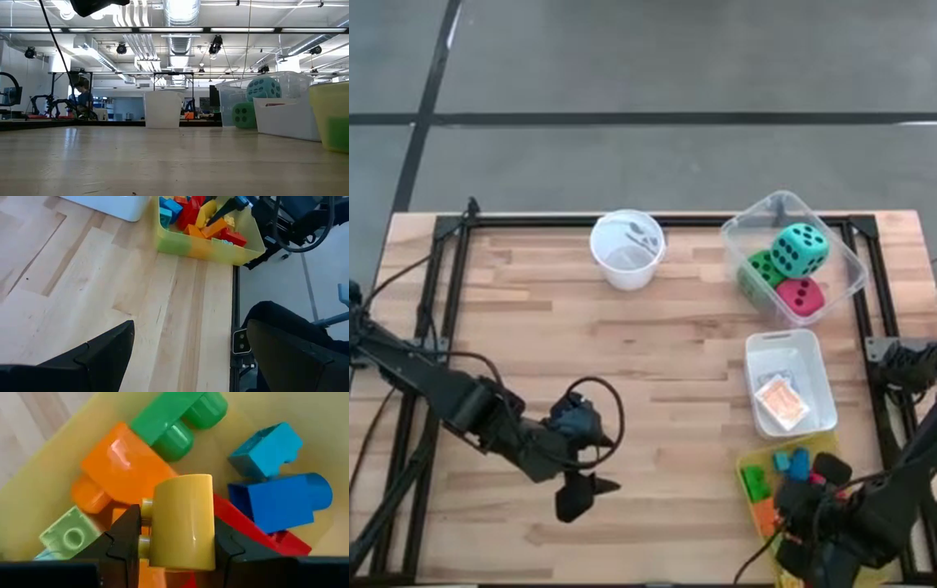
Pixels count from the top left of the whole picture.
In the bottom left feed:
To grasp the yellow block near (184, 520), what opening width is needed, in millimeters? About 23 mm across.
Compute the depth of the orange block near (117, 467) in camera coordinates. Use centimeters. Approximately 12.9 cm.
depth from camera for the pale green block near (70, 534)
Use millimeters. Roughly 139 mm from the viewpoint.
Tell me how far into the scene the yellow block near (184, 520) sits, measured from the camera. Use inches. About 2.8 in from the camera.
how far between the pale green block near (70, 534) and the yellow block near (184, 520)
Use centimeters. Around 9.3 cm.
